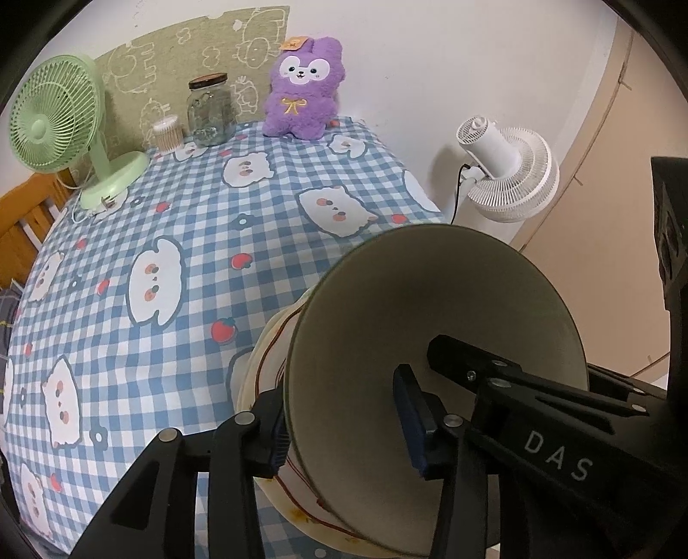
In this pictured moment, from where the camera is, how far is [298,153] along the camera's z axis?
1.259ft

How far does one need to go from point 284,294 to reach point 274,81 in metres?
0.408

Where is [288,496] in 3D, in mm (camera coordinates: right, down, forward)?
(-33, 112, 117)

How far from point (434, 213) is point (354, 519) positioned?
34.6 cm

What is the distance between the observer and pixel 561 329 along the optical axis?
0.309ft

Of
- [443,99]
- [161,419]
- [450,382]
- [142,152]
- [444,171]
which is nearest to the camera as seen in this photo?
[450,382]

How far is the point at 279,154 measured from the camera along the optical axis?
1.197 feet

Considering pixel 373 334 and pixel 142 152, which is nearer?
pixel 373 334

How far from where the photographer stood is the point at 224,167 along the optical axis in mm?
346

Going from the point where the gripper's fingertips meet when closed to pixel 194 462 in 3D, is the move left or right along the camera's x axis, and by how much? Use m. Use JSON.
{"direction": "left", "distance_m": 0.047}

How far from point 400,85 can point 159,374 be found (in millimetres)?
689

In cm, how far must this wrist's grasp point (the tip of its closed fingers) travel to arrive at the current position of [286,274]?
14.6

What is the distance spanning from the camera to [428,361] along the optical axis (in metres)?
0.130

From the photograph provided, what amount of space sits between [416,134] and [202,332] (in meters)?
0.681

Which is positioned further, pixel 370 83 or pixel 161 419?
pixel 370 83

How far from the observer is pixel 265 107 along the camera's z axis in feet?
1.245

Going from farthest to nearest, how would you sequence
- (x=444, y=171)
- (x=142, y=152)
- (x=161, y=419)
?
1. (x=444, y=171)
2. (x=142, y=152)
3. (x=161, y=419)

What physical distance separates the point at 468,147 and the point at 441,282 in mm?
534

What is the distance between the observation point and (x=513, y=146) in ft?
1.548

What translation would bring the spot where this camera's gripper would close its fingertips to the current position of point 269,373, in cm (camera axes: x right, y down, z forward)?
(-4.5, 0.8, 1.7)

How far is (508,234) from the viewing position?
42.93 inches

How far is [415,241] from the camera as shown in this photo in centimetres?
10.8

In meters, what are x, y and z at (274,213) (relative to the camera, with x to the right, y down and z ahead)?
(-0.087, -0.105, 0.297)

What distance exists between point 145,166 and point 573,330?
0.616m

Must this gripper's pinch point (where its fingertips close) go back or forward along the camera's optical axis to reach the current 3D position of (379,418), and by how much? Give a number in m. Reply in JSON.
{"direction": "back", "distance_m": 0.025}

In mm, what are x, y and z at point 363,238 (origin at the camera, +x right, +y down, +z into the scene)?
(18, -68, 286)

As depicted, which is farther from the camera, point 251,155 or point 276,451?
point 251,155
